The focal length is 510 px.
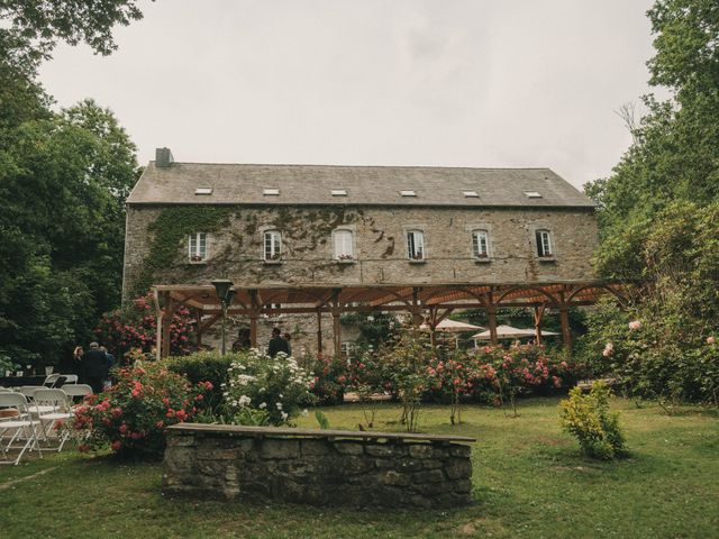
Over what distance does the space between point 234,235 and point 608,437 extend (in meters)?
14.6

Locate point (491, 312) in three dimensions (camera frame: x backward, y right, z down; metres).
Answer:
(-13.25, 3.41, 1.12)

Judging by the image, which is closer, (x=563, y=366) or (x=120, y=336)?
(x=563, y=366)

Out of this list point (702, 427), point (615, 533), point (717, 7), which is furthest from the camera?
point (717, 7)

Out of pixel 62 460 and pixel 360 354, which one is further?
pixel 360 354

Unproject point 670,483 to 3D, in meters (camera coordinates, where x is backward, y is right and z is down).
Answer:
(-4.69, 2.84, 1.96)

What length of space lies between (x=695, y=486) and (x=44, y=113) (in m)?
15.2

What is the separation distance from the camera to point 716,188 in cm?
1532

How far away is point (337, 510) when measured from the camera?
416 cm

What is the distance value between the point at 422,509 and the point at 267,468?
1.32 metres

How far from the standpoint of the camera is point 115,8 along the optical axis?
7.30 meters

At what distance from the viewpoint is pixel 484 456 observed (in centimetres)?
583

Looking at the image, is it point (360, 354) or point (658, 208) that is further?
point (658, 208)

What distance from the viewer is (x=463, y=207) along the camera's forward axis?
19391 mm

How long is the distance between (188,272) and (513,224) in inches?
477

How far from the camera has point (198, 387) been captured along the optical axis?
649 centimetres

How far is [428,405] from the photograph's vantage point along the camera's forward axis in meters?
10.4

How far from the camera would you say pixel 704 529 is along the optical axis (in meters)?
3.67

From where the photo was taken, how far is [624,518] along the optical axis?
12.9 feet

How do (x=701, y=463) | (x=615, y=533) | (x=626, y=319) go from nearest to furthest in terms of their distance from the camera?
1. (x=615, y=533)
2. (x=701, y=463)
3. (x=626, y=319)

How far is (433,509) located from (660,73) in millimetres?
16069

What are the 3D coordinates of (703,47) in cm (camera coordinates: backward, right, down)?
(-1392, 933, -602)

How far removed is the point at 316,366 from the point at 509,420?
4523mm
